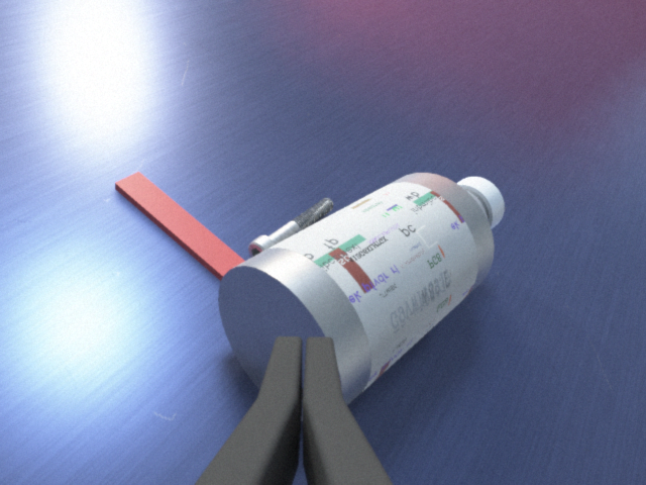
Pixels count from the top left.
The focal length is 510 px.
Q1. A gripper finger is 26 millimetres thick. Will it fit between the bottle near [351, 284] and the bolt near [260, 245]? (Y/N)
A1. N.

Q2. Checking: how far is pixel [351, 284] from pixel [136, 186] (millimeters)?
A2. 133 millimetres.

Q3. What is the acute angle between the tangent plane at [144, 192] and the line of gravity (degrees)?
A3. 90°.

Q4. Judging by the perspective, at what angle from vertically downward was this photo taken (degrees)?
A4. 45°.

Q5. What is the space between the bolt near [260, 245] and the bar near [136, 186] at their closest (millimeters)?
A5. 6 millimetres.

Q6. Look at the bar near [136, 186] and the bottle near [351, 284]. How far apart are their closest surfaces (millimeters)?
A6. 16 millimetres.

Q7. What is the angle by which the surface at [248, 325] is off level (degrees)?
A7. 90°.

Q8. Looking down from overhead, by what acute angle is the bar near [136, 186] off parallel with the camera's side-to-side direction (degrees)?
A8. 37°.

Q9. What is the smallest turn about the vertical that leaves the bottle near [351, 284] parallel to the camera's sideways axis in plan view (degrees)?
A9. 45°.

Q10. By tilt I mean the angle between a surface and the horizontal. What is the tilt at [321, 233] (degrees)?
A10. 34°.

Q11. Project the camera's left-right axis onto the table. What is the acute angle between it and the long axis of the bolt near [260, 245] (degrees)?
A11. 52°.

